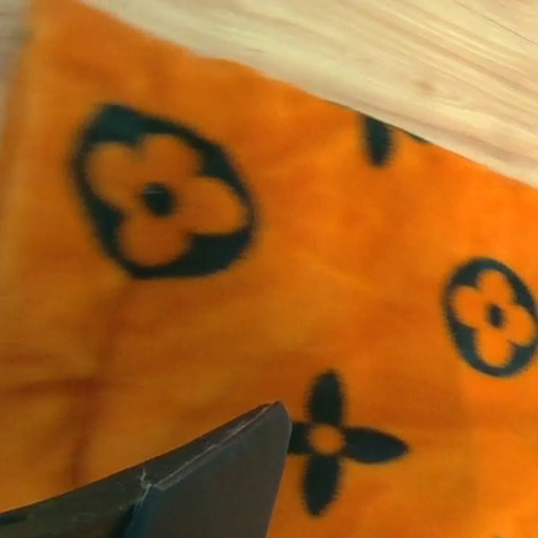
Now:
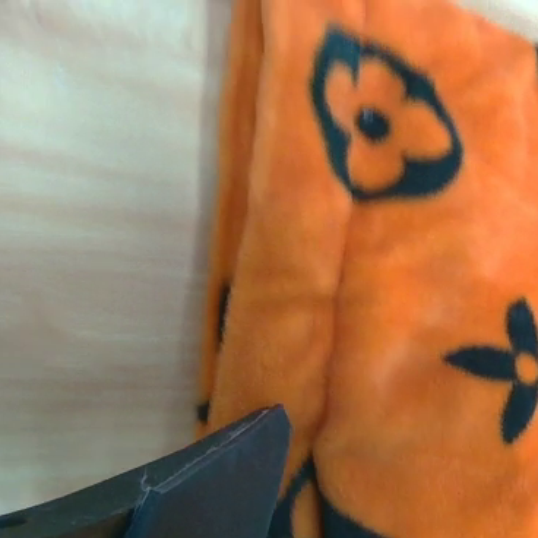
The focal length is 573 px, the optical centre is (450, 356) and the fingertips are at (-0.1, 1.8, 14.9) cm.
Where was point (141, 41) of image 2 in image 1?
out of view
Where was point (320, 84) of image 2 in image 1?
[85, 162]
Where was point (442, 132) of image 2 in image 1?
[238, 205]
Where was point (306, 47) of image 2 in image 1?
[66, 126]
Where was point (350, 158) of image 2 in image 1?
[122, 236]
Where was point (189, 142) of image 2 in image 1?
out of view
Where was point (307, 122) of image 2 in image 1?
[64, 202]
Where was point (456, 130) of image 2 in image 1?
[257, 203]
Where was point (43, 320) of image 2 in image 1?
out of view
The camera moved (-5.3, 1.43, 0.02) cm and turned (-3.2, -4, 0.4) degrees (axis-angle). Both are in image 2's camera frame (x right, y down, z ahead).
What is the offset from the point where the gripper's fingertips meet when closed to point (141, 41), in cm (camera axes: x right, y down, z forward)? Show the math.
Same point in image 1: out of view, so can't triangulate
Estimated depth ≈ 15.9 cm
Right of the camera ≈ -8.7 cm
Down from the camera ≈ -8.9 cm
From the fingertips = (right, down, depth) - fingertips = (-8.7, -8.9, 15.9) - (-0.1, 1.8, 14.9) = (-8.6, -10.7, 1.0) cm
If I closed now, would that point be between the fingertips? no
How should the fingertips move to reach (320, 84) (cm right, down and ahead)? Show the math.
Same point in image 1: (85, 162)
Lens distortion: small
Corrected for the turn = (85, 162) rotated by (3.2, 4, -0.4) degrees = (131, 137)
Disparity in x = 131 - 320 = -189 px
Pixels from centre = 131 - 450 = -319 px
Depth = (focal length * move right - pixels from centre * move ahead) / disparity = (573 * (-5.3) - (-319) * 0.02) / (-189) = (-3036.9 - (-6.38)) / (-189) = -3030.52 / (-189) = 16.0 cm
Right of the camera = (x - centre x) * depth / focal length = (320 - 450) * 16.0 / 573 = -3.6 cm
Down from the camera = (y - centre y) * depth / focal length = (84 - 356) * 16.0 / 573 = -7.6 cm
From the fingertips = (right, down, depth) - fingertips = (-3.6, -7.6, 16.0) - (-0.1, 1.8, 14.9) = (-3.5, -9.4, 1.1) cm
If I closed now, would that point be between the fingertips? no
